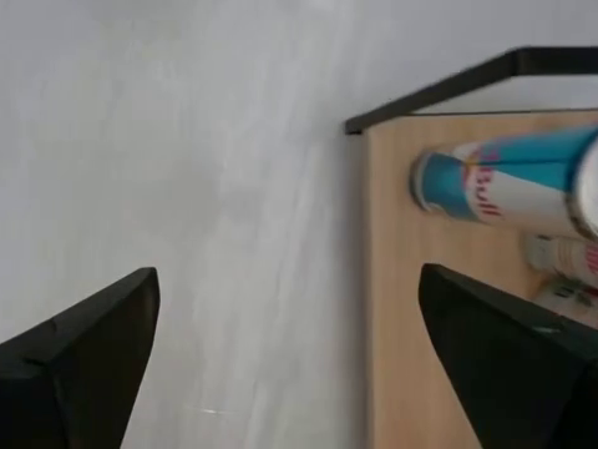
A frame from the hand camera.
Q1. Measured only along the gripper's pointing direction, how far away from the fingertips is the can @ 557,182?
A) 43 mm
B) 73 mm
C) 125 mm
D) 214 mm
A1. B

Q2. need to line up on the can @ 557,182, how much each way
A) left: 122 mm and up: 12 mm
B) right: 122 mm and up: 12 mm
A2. B

